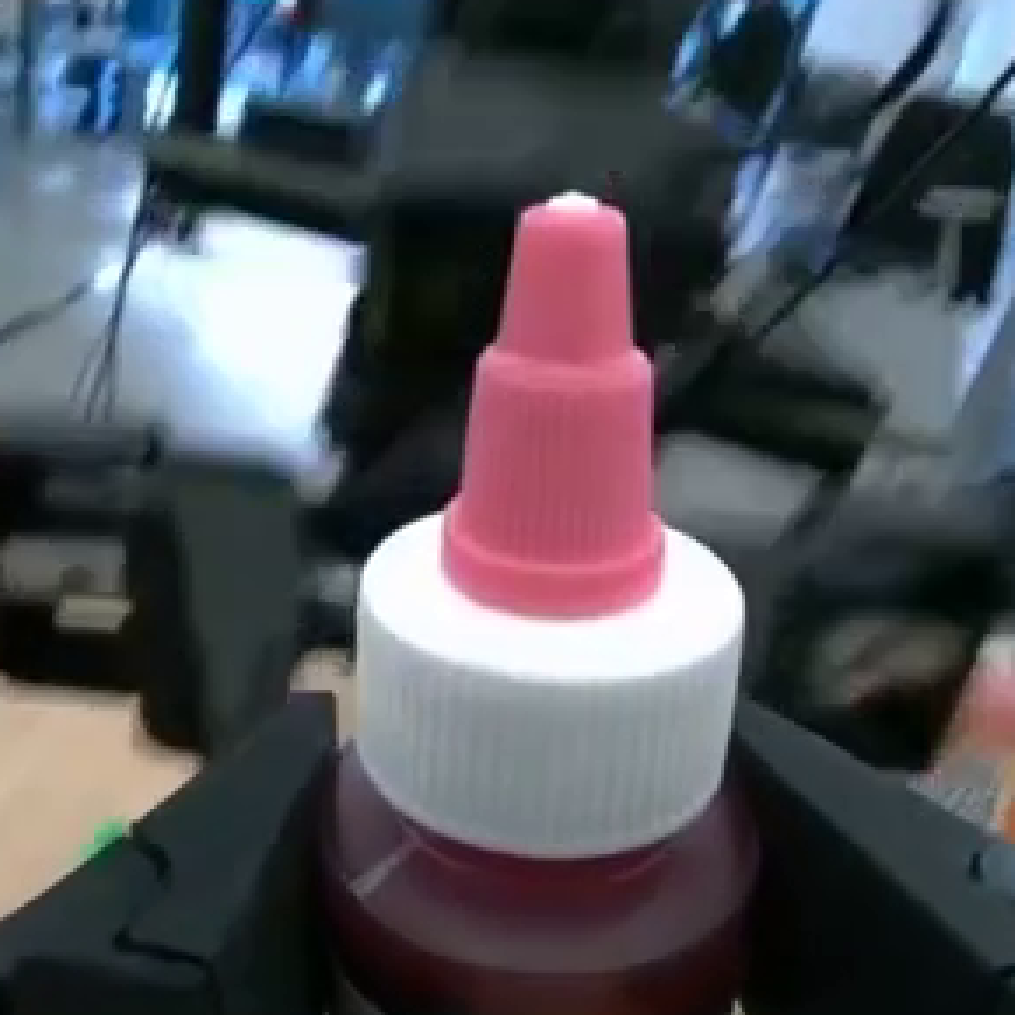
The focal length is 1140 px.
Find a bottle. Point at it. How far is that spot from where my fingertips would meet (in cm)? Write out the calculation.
Where the fingertips would meet: pixel (517, 731), depth ≈ 11.0 cm
Bottle: pixel (537, 848), depth ≈ 7.3 cm
Ahead = object depth - fingertip depth = 7.3 - 11.0 = -3.7 cm
Right of the fingertips ≈ -0.2 cm
Down from the fingertips ≈ 0.1 cm
Total distance = √(ahead² + right² + down²) = √((-3.7)² + (-0.2)² + 0.1²) = 3.7 cm
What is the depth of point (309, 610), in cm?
18.5
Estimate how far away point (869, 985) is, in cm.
7.2
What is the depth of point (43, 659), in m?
0.214
